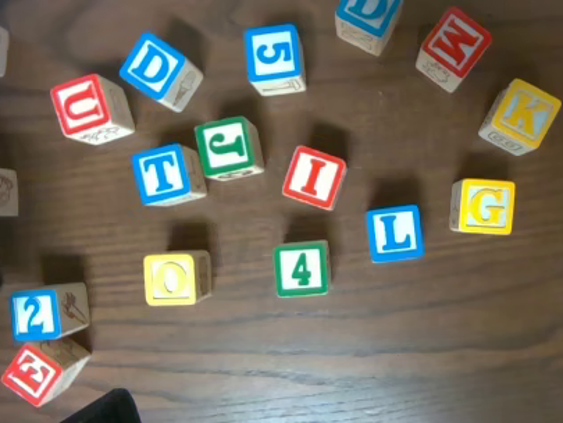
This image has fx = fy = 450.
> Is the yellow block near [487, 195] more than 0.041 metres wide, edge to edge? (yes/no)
No.
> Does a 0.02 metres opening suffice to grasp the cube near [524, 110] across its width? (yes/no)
No.
